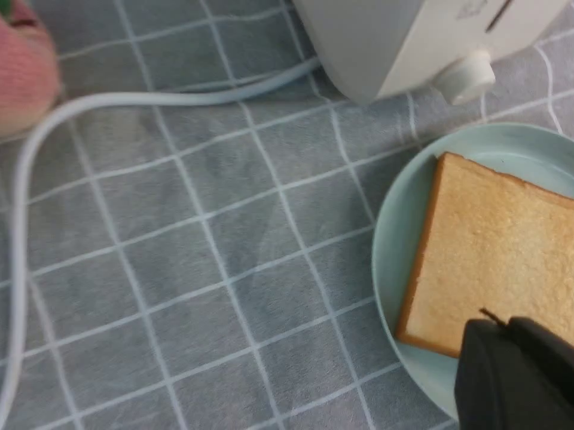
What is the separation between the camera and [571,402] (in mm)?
87

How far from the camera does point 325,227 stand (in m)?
0.293

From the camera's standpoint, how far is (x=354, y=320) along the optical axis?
28.6 cm

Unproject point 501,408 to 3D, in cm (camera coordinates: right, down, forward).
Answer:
(3.4, 3.0, 8.5)

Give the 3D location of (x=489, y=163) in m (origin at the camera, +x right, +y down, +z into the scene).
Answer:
(0.118, -0.030, 0.314)

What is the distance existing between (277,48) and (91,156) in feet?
0.389

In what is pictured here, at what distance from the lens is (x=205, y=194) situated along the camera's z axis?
290 millimetres

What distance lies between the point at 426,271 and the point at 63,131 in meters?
0.202

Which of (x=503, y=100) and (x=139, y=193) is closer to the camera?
(x=139, y=193)

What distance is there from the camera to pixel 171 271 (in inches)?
11.05

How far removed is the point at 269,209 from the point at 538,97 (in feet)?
0.616

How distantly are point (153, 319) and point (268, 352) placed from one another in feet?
0.199

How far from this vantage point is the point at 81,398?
26.3cm

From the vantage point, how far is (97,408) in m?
0.263

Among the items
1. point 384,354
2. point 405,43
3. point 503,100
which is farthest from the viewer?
point 503,100

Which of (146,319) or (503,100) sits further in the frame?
(503,100)

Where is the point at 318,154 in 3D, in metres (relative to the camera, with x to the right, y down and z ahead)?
(0.017, -0.033, 0.299)

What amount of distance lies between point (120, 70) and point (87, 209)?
0.261ft

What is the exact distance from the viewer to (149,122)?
29.3 cm

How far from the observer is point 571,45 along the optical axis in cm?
35.6

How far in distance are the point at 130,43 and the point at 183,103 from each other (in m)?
0.047

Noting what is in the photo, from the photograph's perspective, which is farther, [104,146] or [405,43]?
[104,146]

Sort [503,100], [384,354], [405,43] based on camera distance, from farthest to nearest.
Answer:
[503,100] > [384,354] > [405,43]
